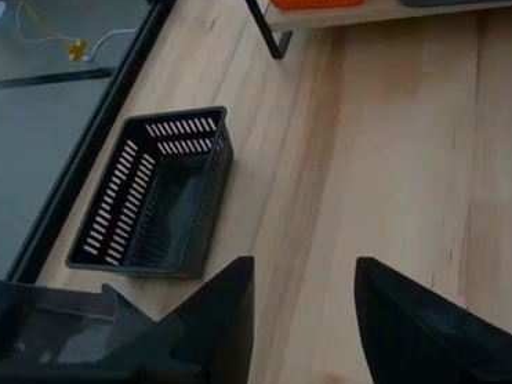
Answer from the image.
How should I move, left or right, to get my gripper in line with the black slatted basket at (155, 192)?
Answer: left
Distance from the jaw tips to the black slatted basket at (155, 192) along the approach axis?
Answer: about 32.6 cm
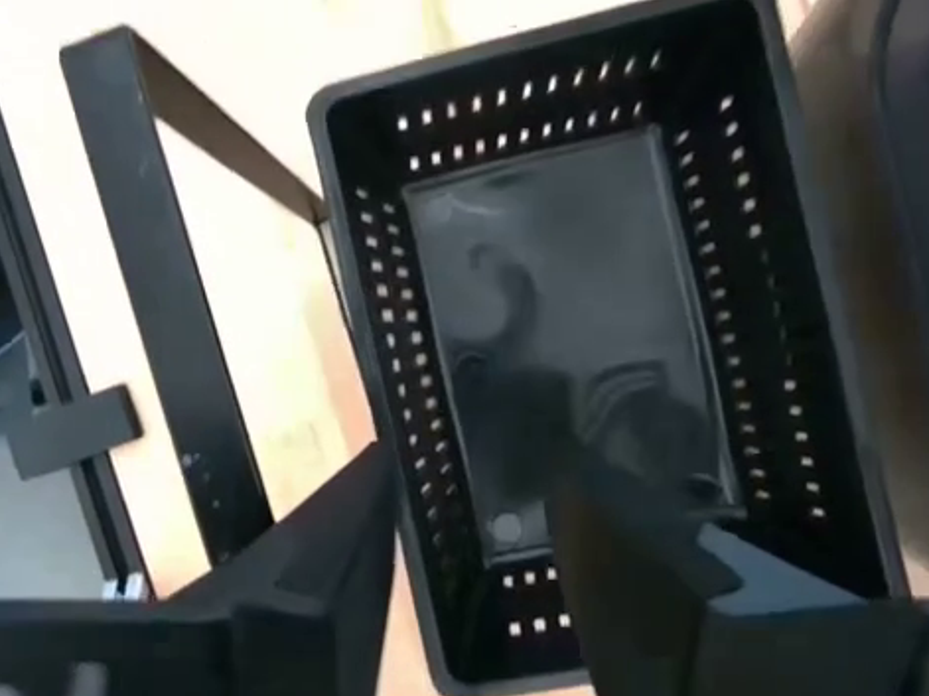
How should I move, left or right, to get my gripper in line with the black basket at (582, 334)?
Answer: right
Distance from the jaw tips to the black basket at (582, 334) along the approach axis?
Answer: about 11.1 cm
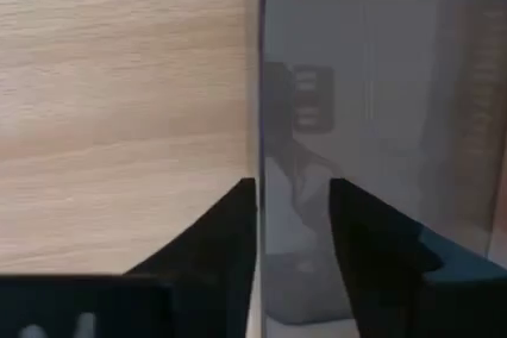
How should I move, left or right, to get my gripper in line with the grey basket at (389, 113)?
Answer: right
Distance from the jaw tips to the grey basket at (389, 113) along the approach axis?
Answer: about 7.0 cm
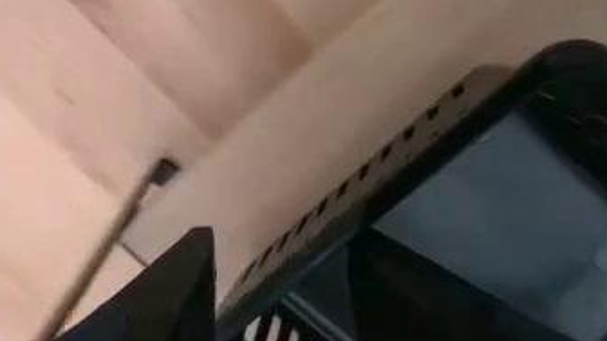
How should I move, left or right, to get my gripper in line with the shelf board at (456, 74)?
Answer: right
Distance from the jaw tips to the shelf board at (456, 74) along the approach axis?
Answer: about 4.3 cm
